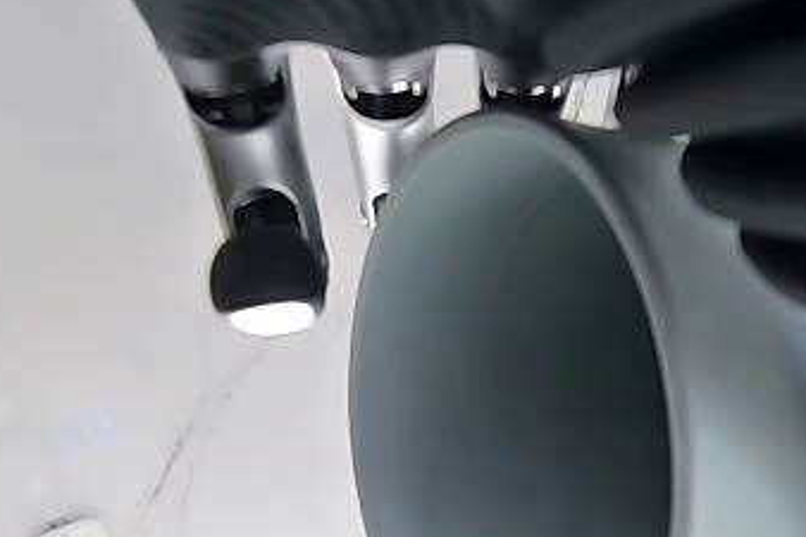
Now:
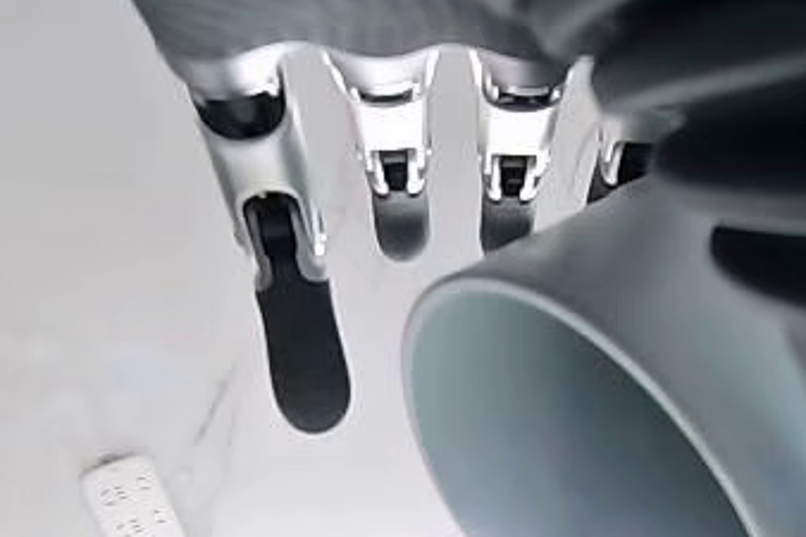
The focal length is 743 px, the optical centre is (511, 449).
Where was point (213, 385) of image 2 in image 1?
[169, 444]
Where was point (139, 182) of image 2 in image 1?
[94, 242]
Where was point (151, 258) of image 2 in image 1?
[105, 318]
